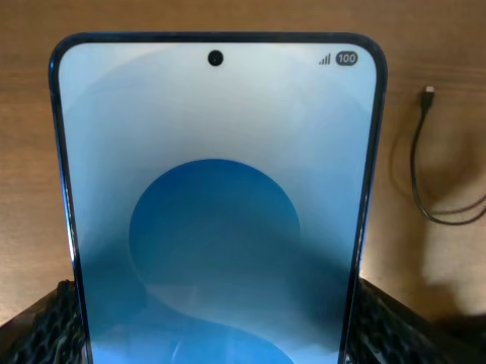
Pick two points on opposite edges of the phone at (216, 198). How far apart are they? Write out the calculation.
Real span ~ 7.6 cm
Edge pixels: (64, 198), (369, 198)
Apparent span = 369 - 64 = 305 px
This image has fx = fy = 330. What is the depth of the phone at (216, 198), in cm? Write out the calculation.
Distance from the camera = focal length * real span / apparent span = 330 * 7.6 / 305 = 8.2 cm
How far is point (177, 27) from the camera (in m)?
0.322
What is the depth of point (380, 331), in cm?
7.5
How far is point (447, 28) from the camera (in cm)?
37.3
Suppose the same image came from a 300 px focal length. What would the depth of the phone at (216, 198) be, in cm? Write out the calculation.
Distance from the camera = focal length * real span / apparent span = 300 * 7.6 / 305 = 7.5 cm
